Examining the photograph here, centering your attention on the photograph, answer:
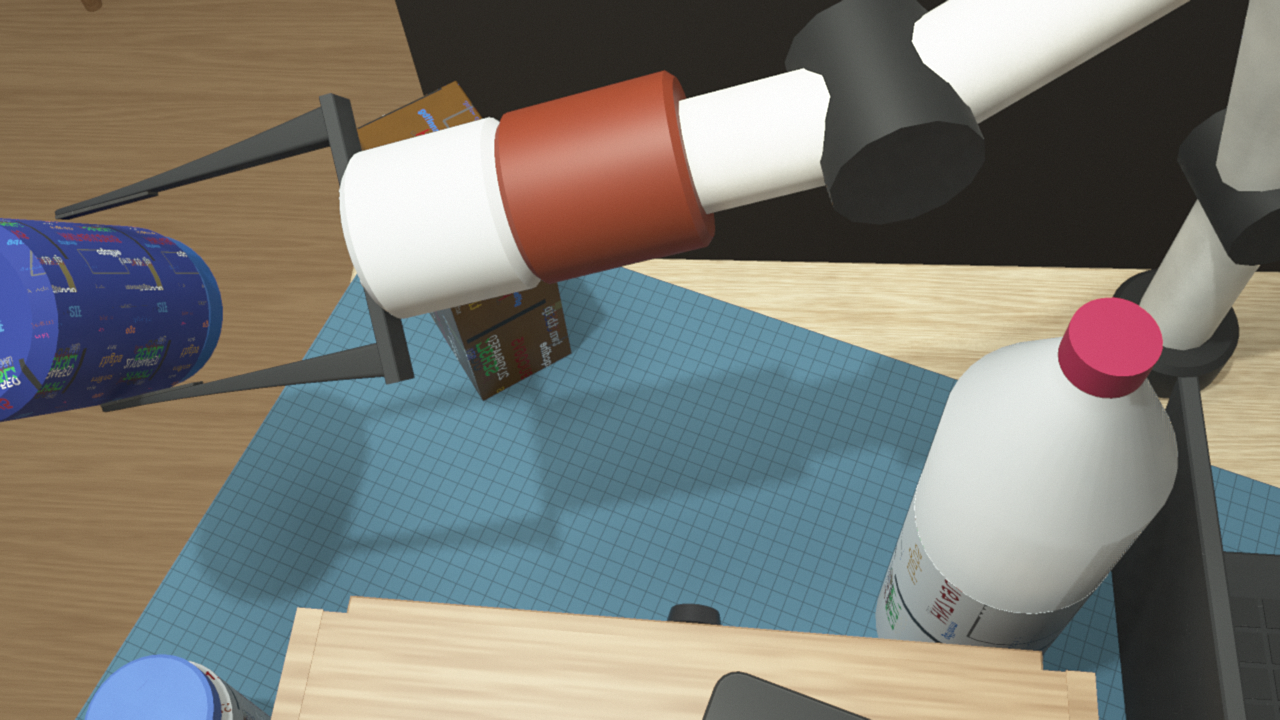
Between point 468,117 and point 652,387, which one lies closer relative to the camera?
point 468,117

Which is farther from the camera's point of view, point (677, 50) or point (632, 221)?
point (677, 50)

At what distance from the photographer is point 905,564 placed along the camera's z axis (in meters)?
0.585

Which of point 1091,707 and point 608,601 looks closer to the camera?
point 1091,707

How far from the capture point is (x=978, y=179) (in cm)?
108.6

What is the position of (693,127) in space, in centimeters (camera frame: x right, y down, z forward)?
(1.9, -8.3, 44.7)

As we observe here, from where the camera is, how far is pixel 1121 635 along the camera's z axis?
0.664 m

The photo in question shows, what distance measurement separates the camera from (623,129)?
44.0 centimetres

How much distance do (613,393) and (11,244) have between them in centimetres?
38.3

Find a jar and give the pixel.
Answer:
(98, 315)

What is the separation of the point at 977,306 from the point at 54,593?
127.1 centimetres

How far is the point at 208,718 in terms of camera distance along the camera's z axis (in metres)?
0.564

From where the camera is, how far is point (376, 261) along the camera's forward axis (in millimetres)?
460

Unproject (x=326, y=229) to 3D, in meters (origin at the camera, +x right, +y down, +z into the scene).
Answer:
(-0.454, -0.189, 1.824)

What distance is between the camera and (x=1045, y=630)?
0.557 metres

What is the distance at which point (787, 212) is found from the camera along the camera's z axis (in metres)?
1.144

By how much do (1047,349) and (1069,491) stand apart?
0.168 feet

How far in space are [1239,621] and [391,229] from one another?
0.494 metres
